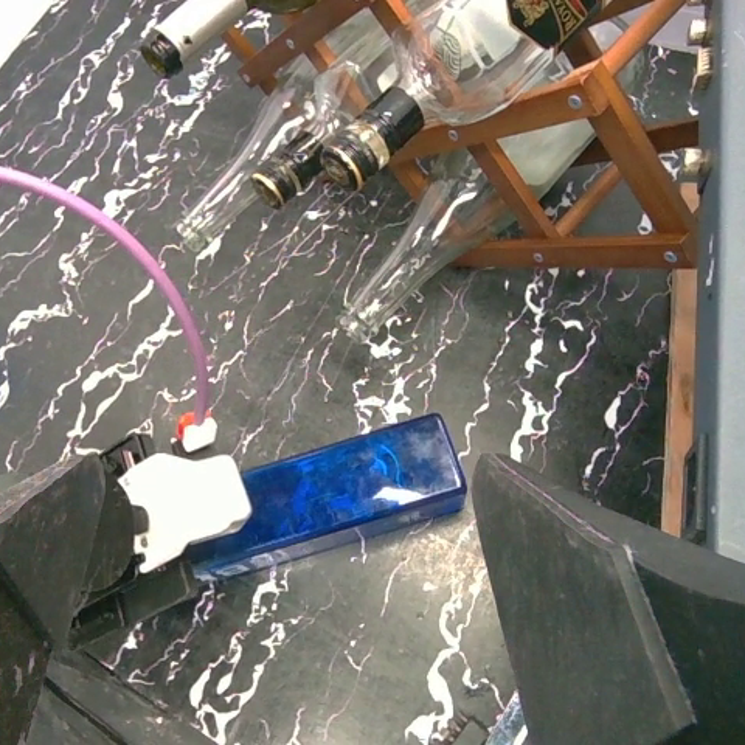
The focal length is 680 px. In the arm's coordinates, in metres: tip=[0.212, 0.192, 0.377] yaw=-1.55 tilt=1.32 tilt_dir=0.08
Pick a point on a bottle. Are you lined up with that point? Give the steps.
Bottle: at (474, 58)
Where the gripper would land if lowered vertically: (398, 622)
Error right in the picture ≈ 0.078 m
Error up in the picture ≈ 0.265 m
Picture right, in the arm's axes = (cos(yaw), sin(yaw)) = (cos(-1.55), sin(-1.55)) = (0.021, -1.000)
Picture up, in the arm's axes = (-sin(yaw), cos(yaw)) = (1.000, 0.021)
Move = error right × picture right + error up × picture up = 0.078 × (0.021, -1.000) + 0.265 × (1.000, 0.021) = (0.267, -0.072) m
Goal = tip + move = (0.212, 0.192) + (0.267, -0.072) = (0.479, 0.120) m
Distance to move = √(0.267² + (-0.072)²) = 0.277 m
Lined up (within 0.02 m)? 0.277 ≥ 0.02, so no
